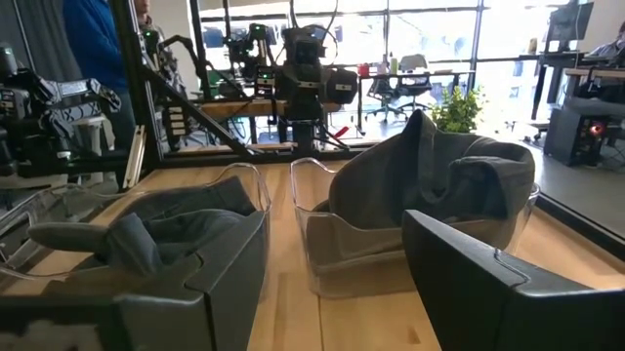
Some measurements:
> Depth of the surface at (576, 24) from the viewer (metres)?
It's about 3.361 m away.
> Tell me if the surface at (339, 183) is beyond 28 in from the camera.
No.
